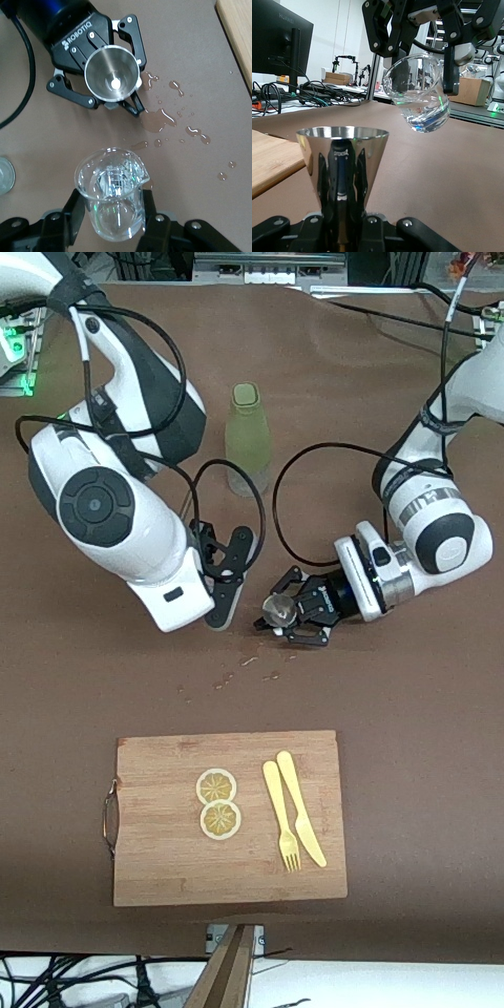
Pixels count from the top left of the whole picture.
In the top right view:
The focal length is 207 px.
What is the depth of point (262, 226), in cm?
10.8
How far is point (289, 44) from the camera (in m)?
1.05
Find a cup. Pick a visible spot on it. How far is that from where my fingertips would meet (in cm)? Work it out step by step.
Where the fingertips would meet: at (348, 204), depth ≈ 16.4 cm
Cup: at (418, 95), depth ≈ 23.7 cm
Ahead = object depth - fingertip depth = 23.7 - 16.4 = 7.3 cm
Right of the fingertips ≈ 7.6 cm
Down from the fingertips ≈ -9.9 cm
Distance = √(ahead² + right² + down²) = √(7.3² + 7.6² + (-9.9)²) = 14.5 cm
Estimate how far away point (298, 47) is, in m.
1.01
